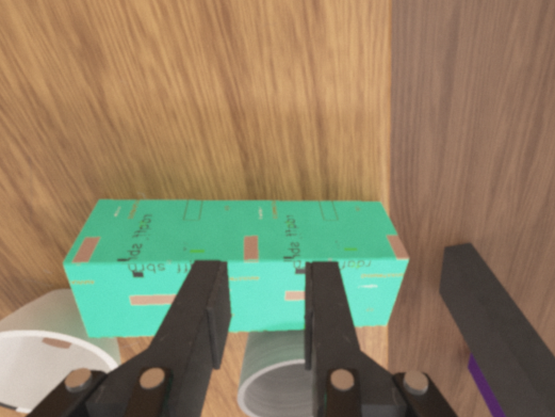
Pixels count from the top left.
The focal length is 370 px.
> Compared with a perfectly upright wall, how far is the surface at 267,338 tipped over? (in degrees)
9 degrees
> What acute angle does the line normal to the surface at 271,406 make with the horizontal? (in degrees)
7 degrees
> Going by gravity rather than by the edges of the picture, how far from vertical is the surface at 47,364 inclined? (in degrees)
25 degrees
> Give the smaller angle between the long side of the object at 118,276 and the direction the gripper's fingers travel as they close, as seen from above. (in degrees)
5 degrees
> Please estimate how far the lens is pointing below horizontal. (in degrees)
53 degrees
